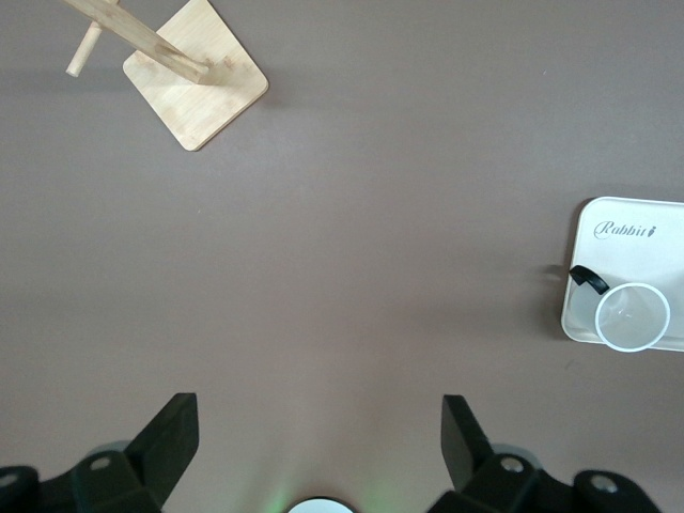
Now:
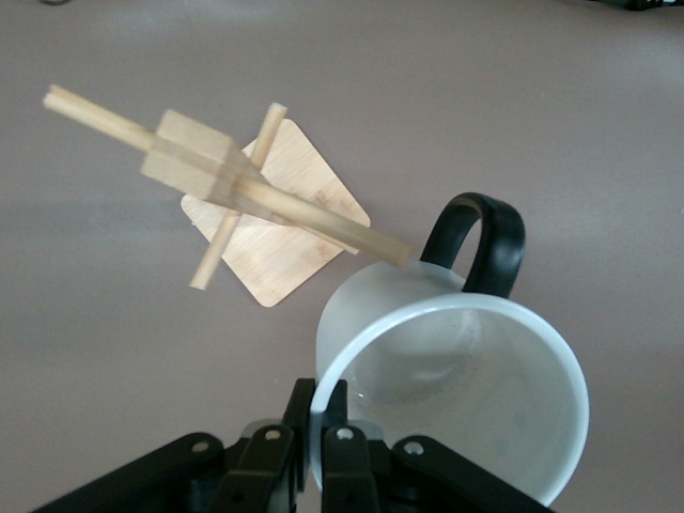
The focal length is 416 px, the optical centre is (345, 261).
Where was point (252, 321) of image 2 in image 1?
[180, 163]
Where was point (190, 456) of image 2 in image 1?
on the gripper
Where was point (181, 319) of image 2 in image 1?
[128, 160]
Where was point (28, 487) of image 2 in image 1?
[31, 281]
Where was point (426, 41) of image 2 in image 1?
out of view
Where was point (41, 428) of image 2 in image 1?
[36, 239]
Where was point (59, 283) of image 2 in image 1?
[41, 131]
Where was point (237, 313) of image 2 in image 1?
[169, 156]
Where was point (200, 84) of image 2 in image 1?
out of view
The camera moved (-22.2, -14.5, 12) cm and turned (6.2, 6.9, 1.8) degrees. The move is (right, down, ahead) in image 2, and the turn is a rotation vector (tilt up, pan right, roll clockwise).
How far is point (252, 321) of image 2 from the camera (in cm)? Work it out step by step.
Same point in image 1: (180, 163)
Lens distortion: small
Without the rotation = (180, 163) rotated by (-6.2, -6.9, -1.8) degrees = (120, 212)
Disparity in x = 120 - 252 = -132 px
Pixels from centre = 120 - 345 = -225 px
Depth = (focal length × move right - pixels from centre × move ahead) / disparity = (416 × (-22.2) - (-225) × 12) / (-132) = (-9235.2 - (-2700)) / (-132) = -6535.2 / (-132) = 49.5 cm
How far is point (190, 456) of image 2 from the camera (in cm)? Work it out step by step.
Same point in image 1: it moves with the camera, so can't triangulate
Depth by eye ≈ 10.6 cm
